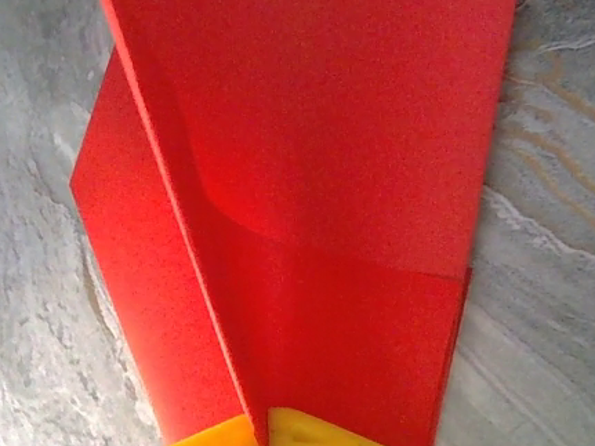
the camera and the surface at (x=148, y=236) more than 20 centimeters apart? (yes/no) -> No.
which one is more distant the paper at (x=329, y=111) or the surface at (x=148, y=167)
Answer in a sentence. -> The surface at (x=148, y=167) is more distant.
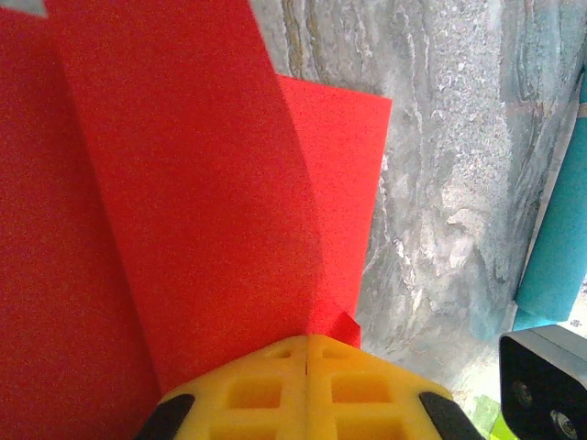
the camera and the paper at (x=183, y=183) more than 14 centimeters apart? (yes/no) -> No.
which one is more distant the surface at (x=123, y=329) or the teal stick at (x=559, y=238)
Answer in a sentence. -> The teal stick at (x=559, y=238) is more distant.
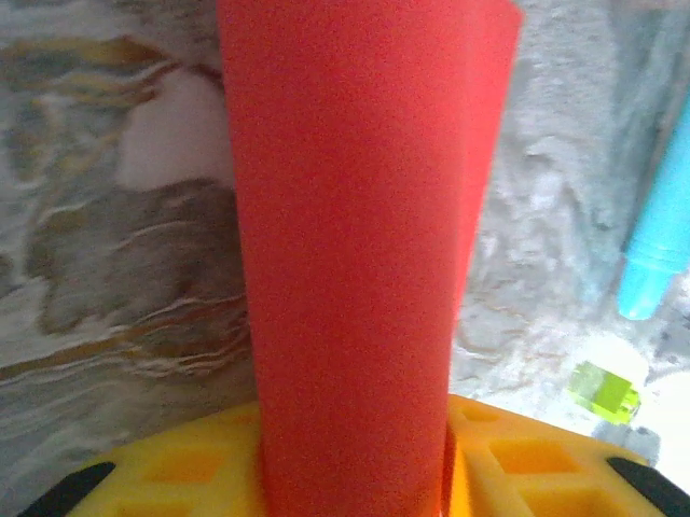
the camera and the surface at (x=430, y=288) more than 3 centimeters apart? (yes/no) -> Yes.
which one is more distant the strip at (x=357, y=248) or the surface at (x=218, y=165)
Answer in a sentence. -> The surface at (x=218, y=165) is more distant.
